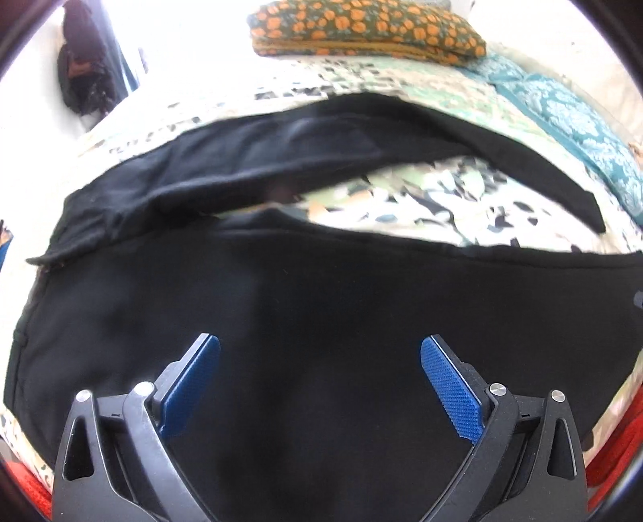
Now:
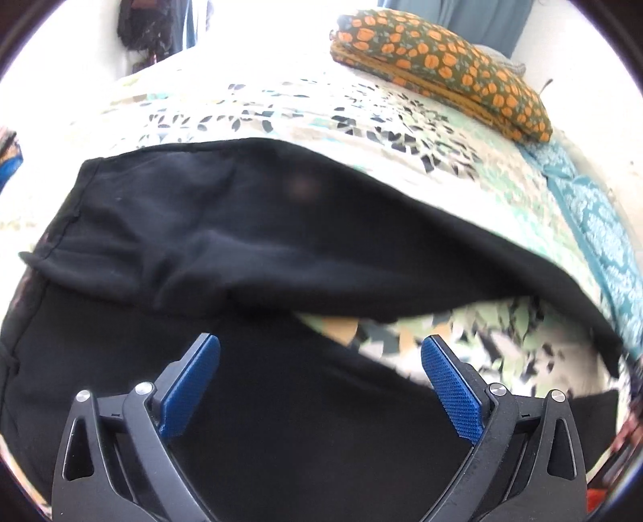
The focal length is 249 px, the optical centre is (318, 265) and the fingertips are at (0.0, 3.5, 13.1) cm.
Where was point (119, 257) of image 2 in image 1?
[93, 225]
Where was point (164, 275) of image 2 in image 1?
[119, 218]
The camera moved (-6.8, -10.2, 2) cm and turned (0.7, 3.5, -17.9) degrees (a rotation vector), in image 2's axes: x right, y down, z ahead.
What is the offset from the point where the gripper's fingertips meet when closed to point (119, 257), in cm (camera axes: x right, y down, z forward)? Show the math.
Match in image 1: (93, 225)
Lens distortion: too large to triangulate
Depth ≈ 14.0 cm
Right of the camera ≈ -14.6 cm
Down from the camera ≈ -0.6 cm
From the fingertips = (right, down, depth) − fingertips = (-14.6, -0.6, 14.0) − (0.0, 3.5, 13.1) = (-14.6, -4.1, 0.9) cm
Would the fingertips close on that exact spot? no
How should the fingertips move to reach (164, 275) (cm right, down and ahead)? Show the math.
Match in image 1: (119, 218)
Lens distortion: too large to triangulate
Depth ≈ 13.9 cm
Right of the camera ≈ -10.0 cm
Down from the camera ≈ 0.6 cm
From the fingertips = (right, down, depth) − fingertips = (-10.0, 0.6, 13.9) − (0.0, 3.5, 13.1) = (-10.0, -2.9, 0.8) cm
Would the fingertips close on that exact spot? no
